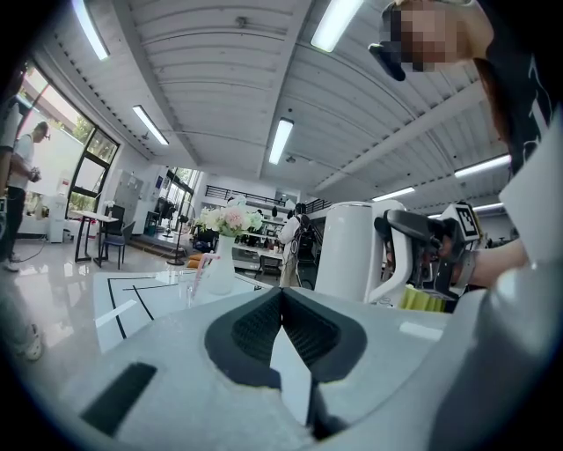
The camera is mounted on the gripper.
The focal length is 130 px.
[request] Could you work out the distance between the point at (x=363, y=152) and the point at (x=282, y=117)? In meters, please.
[reply] 1.8 metres.
[request] Could you work out the distance between the point at (x=318, y=136) and the point at (x=184, y=139)? In meters, please.
[reply] 3.0 metres.
[request] Could you work out the distance between the point at (x=217, y=215) and the point at (x=361, y=148)? In meters, please.
[reply] 2.8 metres.
[request] How far is the point at (x=217, y=215) from where the picture was taken? In meters, please.
[reply] 0.4 metres.
[request] I'm trying to figure out if the point at (x=282, y=117) or the point at (x=318, y=136) is closer to the camera. Which?
[reply] The point at (x=282, y=117).
[request] What is the distance between the camera and the point at (x=361, y=148)? In meters, please.
[reply] 2.1 metres.
[request] What distance is the point at (x=363, y=152) from the camera at? In meters, please.
[reply] 2.2 metres.
